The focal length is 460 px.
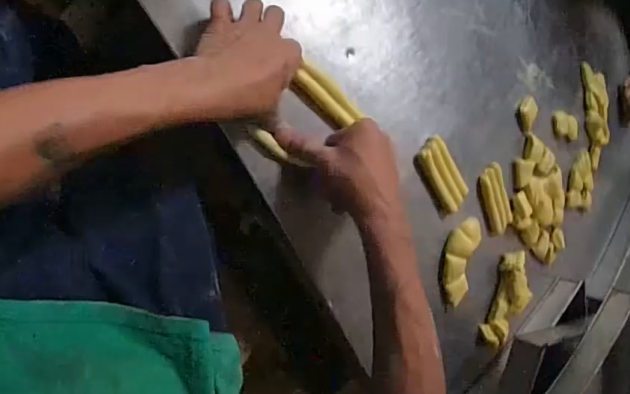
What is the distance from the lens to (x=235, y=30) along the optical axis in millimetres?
349

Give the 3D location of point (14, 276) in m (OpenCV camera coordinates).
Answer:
(-0.257, 0.073, 0.335)

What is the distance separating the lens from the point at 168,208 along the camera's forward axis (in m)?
0.42

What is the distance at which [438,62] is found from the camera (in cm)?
53.9

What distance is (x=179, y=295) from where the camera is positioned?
0.41m

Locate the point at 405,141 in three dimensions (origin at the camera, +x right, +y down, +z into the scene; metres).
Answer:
(0.106, -0.062, 0.518)

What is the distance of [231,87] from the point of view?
0.31 m

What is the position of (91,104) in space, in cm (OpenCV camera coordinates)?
(-12.7, -5.4, 23.9)

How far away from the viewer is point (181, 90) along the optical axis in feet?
0.94

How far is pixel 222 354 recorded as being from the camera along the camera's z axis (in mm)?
436

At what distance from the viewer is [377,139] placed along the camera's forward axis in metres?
0.41

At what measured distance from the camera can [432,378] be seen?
388 mm
